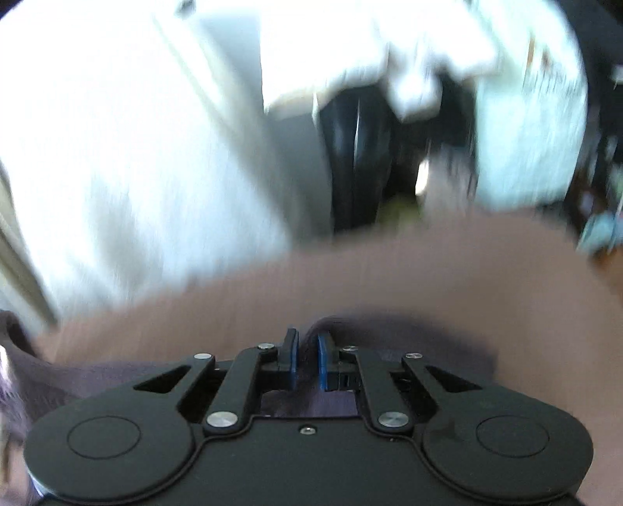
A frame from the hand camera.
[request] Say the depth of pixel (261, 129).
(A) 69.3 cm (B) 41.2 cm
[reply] A
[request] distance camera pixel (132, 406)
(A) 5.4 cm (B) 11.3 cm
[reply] A
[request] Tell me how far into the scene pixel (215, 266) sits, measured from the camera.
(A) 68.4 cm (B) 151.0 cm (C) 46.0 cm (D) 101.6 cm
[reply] A
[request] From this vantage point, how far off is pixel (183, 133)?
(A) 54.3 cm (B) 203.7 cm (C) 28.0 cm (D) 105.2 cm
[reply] A
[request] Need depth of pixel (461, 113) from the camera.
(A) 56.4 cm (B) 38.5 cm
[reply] A
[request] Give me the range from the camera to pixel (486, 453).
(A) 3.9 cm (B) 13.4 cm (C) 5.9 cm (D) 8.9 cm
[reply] A
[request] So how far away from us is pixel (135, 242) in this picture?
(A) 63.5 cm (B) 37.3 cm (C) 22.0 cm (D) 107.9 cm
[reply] A
